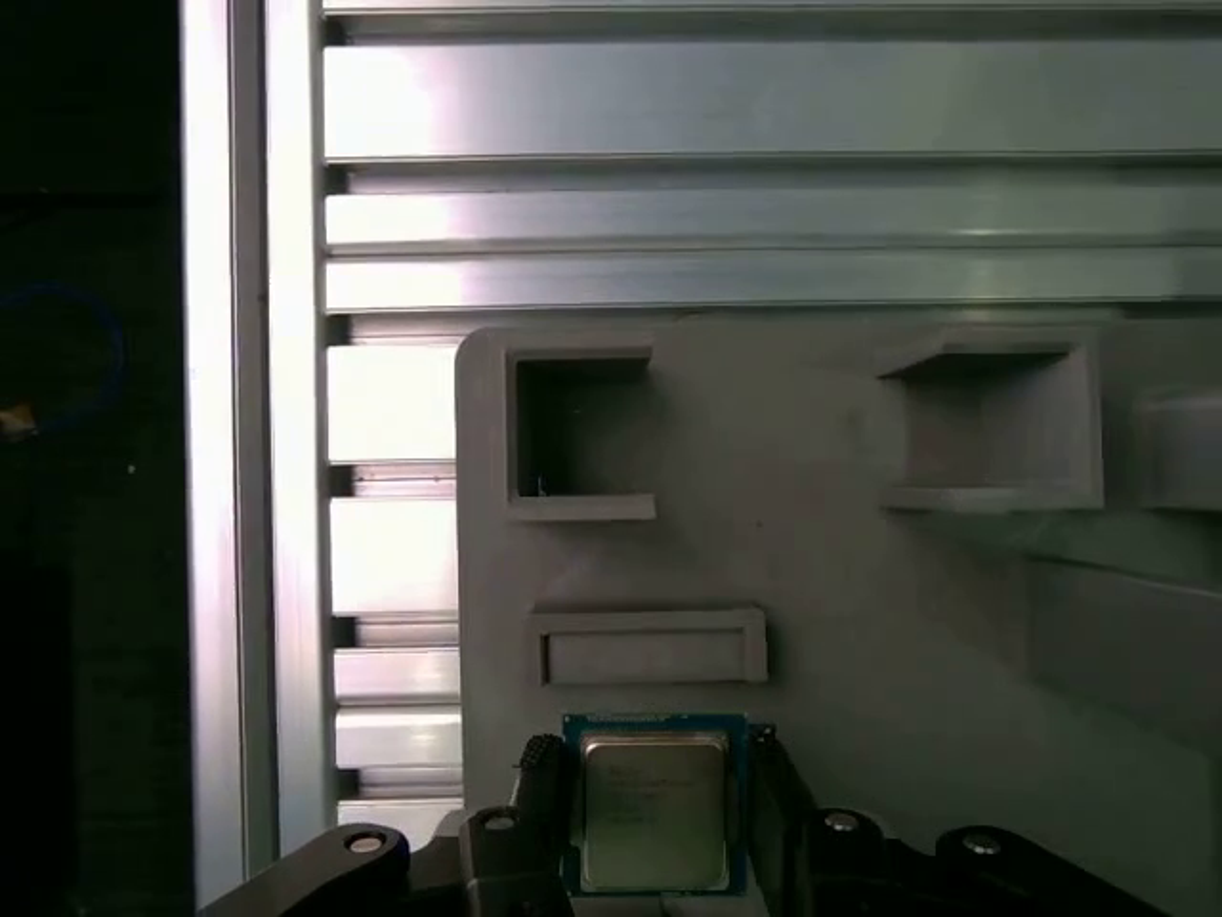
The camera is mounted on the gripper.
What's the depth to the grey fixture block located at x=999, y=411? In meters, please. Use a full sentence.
Relative to the camera, the grey fixture block located at x=999, y=411 sits at a depth of 0.182 m.
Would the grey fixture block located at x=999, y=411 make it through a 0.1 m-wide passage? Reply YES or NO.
YES.
